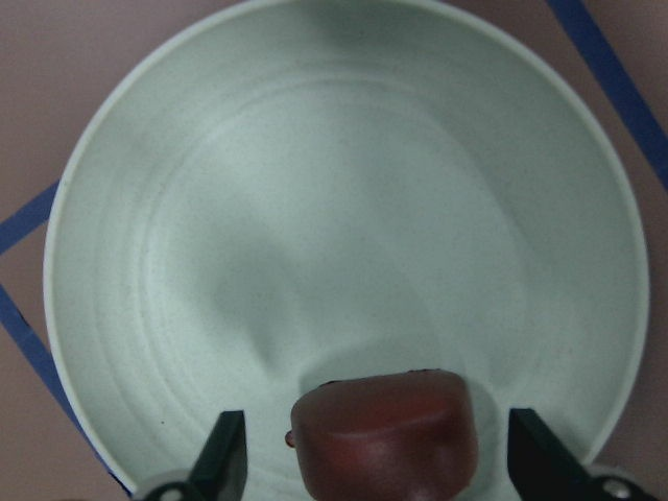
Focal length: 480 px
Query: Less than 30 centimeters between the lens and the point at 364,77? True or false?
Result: True
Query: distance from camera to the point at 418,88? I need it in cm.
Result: 16.7
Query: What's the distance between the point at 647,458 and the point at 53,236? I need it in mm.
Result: 231
